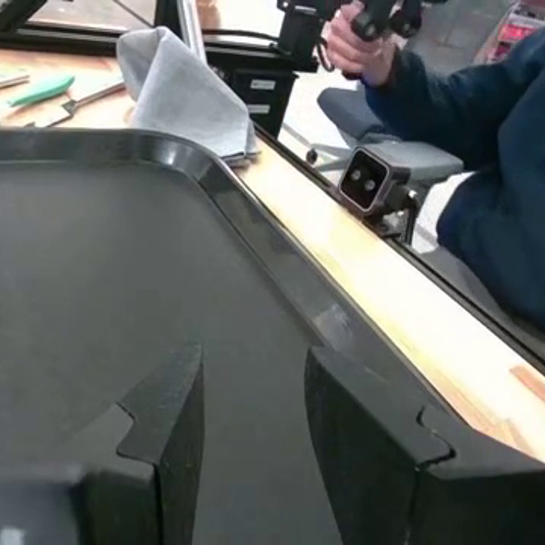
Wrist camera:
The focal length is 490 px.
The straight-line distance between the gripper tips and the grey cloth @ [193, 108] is 15.8 in.
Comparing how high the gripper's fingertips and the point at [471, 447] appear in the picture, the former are higher.
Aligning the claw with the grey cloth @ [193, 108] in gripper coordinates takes 1.2 in to the left and 1.8 in up.
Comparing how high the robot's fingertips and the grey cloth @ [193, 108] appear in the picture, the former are lower.
